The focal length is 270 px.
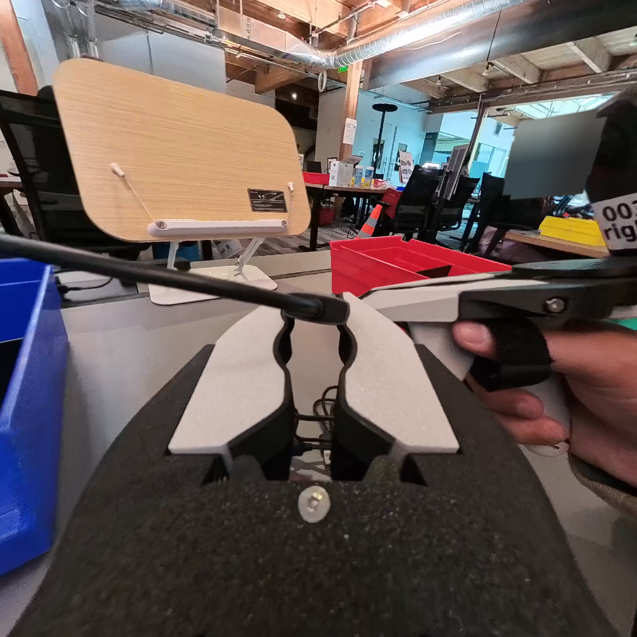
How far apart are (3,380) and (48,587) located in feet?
0.888

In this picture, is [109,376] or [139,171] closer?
[109,376]

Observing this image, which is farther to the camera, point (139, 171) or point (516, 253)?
point (516, 253)

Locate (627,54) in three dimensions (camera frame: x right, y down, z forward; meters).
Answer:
(5.515, -4.716, 4.769)

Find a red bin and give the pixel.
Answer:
(406, 265)

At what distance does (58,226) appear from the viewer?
136.9cm

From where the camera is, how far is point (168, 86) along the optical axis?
0.394 metres

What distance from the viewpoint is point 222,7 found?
3966 mm

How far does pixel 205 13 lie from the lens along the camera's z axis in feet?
12.710

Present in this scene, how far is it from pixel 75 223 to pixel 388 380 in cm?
190.6

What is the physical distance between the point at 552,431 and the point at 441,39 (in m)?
5.855

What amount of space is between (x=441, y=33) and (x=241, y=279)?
562.3 centimetres

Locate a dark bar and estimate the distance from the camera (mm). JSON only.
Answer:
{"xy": [324, 308], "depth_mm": 88}

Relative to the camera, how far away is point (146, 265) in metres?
0.066

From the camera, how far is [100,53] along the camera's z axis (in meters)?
4.499

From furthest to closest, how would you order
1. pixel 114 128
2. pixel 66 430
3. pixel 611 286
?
pixel 114 128
pixel 66 430
pixel 611 286

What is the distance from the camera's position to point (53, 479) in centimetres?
18.2

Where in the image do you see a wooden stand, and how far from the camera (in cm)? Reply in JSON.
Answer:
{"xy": [179, 148], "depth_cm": 39.7}

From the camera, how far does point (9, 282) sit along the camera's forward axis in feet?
0.957

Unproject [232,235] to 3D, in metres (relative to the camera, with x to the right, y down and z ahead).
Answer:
(-0.138, -0.133, 0.428)
